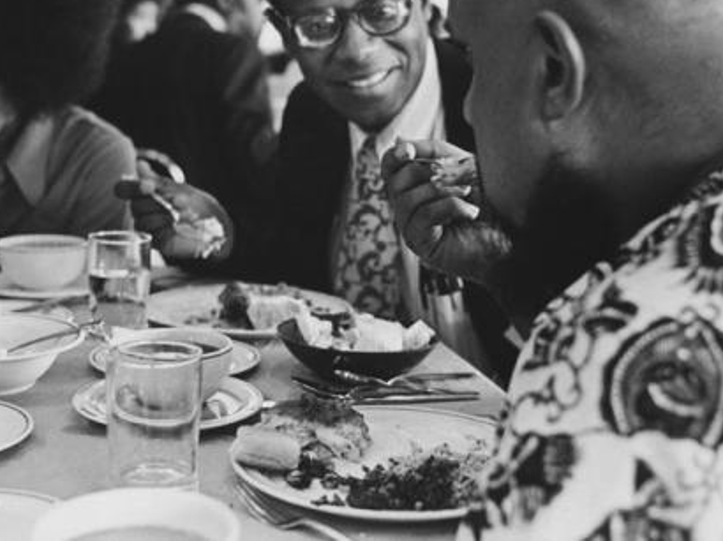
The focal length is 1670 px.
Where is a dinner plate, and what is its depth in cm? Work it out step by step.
Pixel: (385, 446)
Edges: (261, 492), (491, 425)
Span in the image = √((491 − 261)² + (492 − 425)²) = 240 px
Actual span ≈ 21.3 cm
Distance = focal length × actual span / span in the image = 1670 × 21.3 / 240 = 148.2 cm
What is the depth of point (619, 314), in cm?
108.7
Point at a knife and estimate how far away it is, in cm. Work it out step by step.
Pixel: (388, 399)
Edges: (261, 406), (478, 395)
Span in the image = √((478 − 261)² + (406 − 395)²) = 217 px
Actual span ≈ 20.6 cm
Distance = focal length × actual span / span in the image = 1670 × 20.6 / 217 = 158.5 cm
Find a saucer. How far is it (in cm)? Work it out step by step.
Pixel: (214, 409)
Edges: (73, 402), (261, 404)
Span in the image = √((261 − 73)² + (404 − 402)²) = 188 px
Actual span ≈ 17.3 cm
Distance = focal length × actual span / span in the image = 1670 × 17.3 / 188 = 153.7 cm
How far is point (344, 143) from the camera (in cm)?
230.4
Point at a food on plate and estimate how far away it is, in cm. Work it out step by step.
Pixel: (346, 448)
Edges: (237, 434), (475, 485)
Span in the image = √((475 − 237)² + (485 − 434)²) = 243 px
Actual span ≈ 20.2 cm
Distance = focal length × actual span / span in the image = 1670 × 20.2 / 243 = 138.8 cm
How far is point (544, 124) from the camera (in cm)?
125.4
